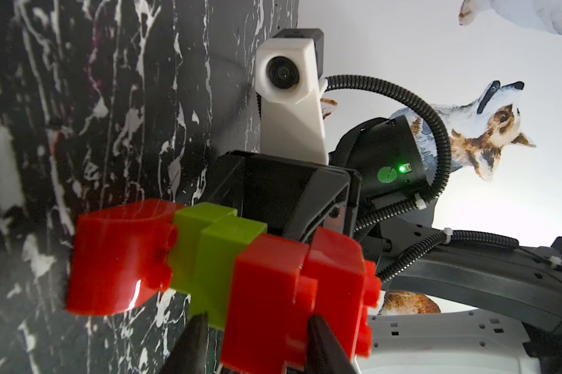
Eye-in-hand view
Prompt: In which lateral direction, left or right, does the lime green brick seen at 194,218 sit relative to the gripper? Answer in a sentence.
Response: Pretty sure it's left.

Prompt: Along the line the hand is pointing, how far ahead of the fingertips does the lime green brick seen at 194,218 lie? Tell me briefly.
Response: About 3.3 cm, forward only.

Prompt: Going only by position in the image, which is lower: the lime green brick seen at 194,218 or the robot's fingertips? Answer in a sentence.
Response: In the image, the robot's fingertips appear lower than the lime green brick seen at 194,218.

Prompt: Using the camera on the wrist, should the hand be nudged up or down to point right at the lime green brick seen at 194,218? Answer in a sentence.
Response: It's up.

